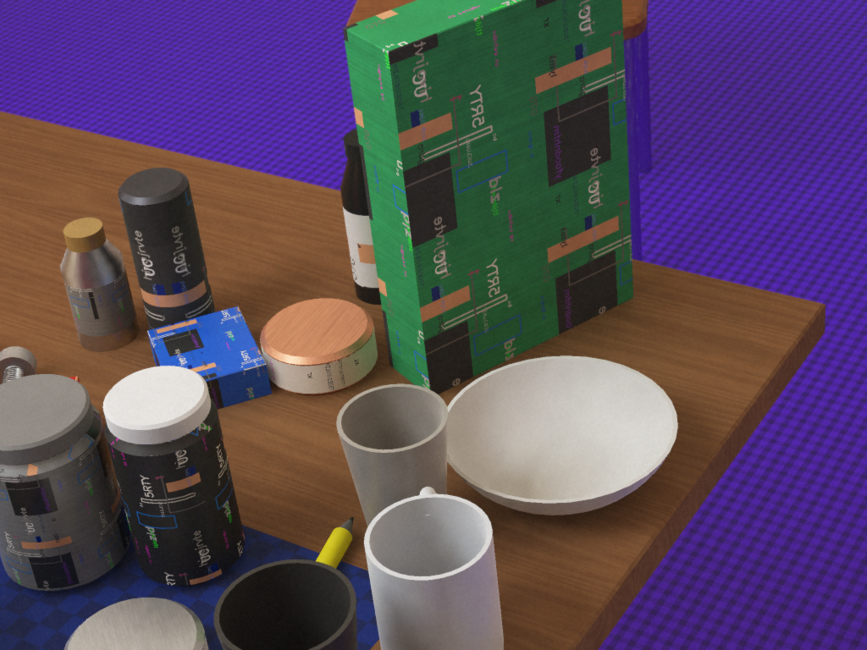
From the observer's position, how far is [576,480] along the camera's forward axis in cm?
112.9

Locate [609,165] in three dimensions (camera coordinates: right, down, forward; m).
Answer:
(0.128, -0.116, 1.231)

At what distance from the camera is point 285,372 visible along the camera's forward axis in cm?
123.5

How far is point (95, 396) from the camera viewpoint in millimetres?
1271

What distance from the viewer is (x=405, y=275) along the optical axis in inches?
46.51

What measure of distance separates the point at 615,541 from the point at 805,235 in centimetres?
175.4

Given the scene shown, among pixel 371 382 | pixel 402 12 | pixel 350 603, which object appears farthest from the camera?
pixel 371 382

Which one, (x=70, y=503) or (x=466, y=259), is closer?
(x=70, y=503)

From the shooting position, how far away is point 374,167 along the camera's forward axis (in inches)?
45.43

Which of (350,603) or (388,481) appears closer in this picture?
(350,603)

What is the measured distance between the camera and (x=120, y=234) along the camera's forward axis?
1.468 metres

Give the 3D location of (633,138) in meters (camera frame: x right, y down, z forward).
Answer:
(0.296, -0.276, 2.501)

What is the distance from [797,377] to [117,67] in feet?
5.717

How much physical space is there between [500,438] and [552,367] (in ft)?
0.209

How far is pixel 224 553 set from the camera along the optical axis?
1.079 m

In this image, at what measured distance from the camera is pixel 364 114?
113.5cm

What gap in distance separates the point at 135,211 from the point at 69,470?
26.6 cm

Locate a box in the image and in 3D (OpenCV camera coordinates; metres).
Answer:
(492,175), at (0.041, -0.103, 1.169)
